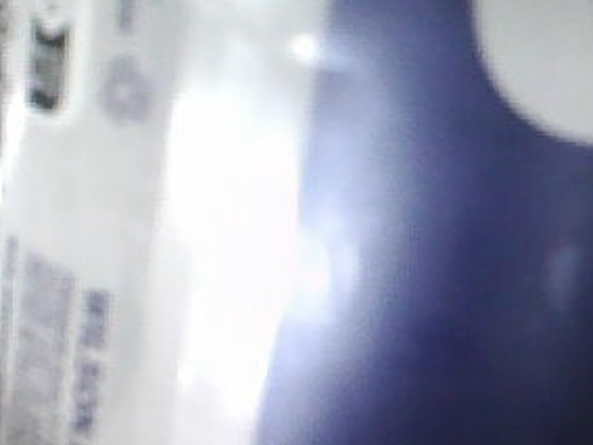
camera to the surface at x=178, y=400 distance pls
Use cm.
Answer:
approx. 7.1cm
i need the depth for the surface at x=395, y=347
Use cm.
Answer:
approx. 6.7cm
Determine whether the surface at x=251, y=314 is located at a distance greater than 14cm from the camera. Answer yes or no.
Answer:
no
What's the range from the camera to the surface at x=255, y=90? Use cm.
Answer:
approx. 6.5cm
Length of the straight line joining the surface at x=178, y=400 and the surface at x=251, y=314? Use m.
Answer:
approx. 0.008m
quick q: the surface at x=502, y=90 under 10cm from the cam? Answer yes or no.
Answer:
yes
